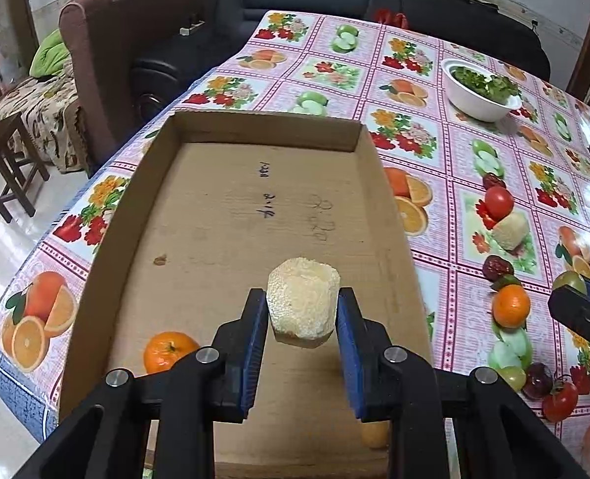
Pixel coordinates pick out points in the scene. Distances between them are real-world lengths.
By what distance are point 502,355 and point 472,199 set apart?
173 millimetres

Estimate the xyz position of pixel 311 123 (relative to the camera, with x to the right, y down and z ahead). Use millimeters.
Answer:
(16, -118, 293)

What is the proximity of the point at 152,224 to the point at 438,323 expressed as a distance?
0.791 ft

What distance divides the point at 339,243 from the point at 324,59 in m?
0.383

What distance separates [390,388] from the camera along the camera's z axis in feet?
0.233

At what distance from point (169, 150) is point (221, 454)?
0.882 ft

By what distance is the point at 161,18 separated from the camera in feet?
3.566

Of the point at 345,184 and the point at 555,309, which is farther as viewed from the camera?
the point at 345,184

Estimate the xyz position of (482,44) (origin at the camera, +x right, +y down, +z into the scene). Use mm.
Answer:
(928, -946, 1064)

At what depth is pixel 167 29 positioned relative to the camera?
116.4 centimetres

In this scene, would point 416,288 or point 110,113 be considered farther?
point 110,113

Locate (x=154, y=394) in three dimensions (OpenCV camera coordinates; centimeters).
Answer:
(-3.8, 4.3, 6.9)

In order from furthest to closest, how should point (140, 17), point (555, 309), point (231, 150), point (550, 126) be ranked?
point (140, 17) > point (550, 126) > point (231, 150) > point (555, 309)

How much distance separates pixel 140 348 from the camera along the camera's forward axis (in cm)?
17.4

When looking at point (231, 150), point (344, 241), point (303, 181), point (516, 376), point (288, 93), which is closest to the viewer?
point (516, 376)

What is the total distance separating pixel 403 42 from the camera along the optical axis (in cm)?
46.7

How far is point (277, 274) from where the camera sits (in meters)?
0.118

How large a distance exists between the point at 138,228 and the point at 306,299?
17.7 centimetres

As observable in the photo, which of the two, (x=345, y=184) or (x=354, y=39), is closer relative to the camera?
(x=345, y=184)

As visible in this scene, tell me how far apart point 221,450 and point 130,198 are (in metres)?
0.191

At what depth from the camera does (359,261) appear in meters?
0.231

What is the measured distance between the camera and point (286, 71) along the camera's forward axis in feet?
1.395

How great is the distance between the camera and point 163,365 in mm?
143
